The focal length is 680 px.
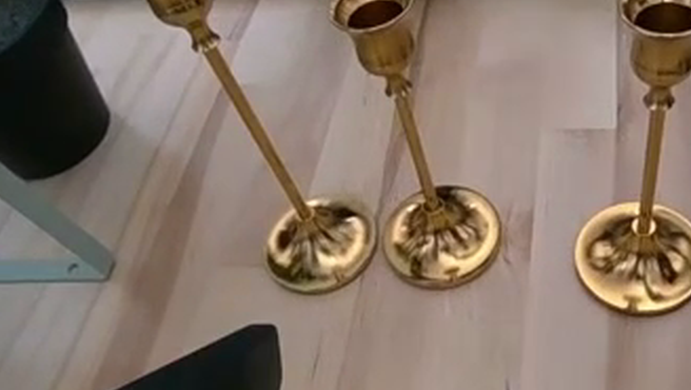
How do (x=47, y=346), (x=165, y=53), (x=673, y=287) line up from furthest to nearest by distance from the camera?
(x=165, y=53) → (x=47, y=346) → (x=673, y=287)

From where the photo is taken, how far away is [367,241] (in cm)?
38.8

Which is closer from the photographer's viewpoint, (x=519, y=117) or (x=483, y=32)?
(x=519, y=117)

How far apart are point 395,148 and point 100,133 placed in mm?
213

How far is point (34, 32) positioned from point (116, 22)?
0.18 m

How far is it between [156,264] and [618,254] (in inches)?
10.59

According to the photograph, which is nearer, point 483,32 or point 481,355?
point 481,355

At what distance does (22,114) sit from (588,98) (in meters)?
0.35

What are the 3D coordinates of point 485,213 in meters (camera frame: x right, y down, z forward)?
(0.079, 0.011, 0.372)

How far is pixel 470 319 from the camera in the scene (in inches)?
13.58

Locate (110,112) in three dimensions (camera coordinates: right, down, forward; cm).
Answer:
(-16.7, -5.8, 53.5)

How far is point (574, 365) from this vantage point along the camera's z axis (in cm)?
31.3

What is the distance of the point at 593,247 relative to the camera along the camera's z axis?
13.41 inches

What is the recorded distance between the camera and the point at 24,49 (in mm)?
431

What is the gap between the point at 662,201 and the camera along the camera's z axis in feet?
1.16

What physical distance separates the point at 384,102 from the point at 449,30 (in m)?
0.08

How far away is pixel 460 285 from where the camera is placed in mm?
359

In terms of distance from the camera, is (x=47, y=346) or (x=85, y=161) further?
(x=85, y=161)

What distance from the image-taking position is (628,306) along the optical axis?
0.32m

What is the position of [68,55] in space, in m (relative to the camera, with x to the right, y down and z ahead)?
(-0.169, -0.086, 0.466)

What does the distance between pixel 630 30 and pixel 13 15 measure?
1.287 feet

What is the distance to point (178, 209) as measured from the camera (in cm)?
45.5

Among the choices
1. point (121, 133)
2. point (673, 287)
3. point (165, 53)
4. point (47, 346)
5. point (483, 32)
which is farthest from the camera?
point (165, 53)
